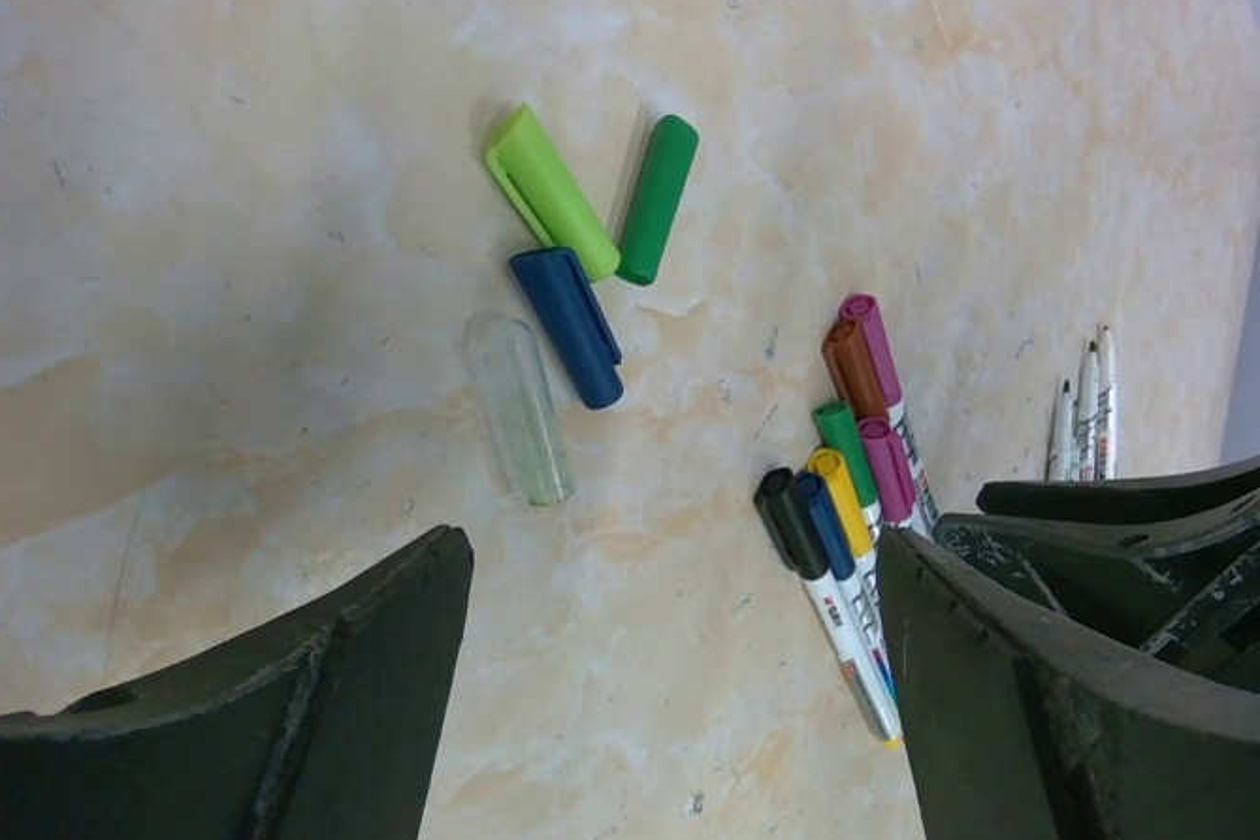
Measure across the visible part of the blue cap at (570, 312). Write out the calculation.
Physical size ≈ 4.0 cm
Edges: (537, 250), (617, 399)
Size in pixels = √((617 - 537)² + (399 - 250)²) = 169 px
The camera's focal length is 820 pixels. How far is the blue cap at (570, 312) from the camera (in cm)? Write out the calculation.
Depth = focal length × physical size / size in pixels = 820 × 4.0 / 169 = 19.4 cm
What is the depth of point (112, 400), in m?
0.136
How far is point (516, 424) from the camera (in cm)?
18.5
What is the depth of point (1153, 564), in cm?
23.4
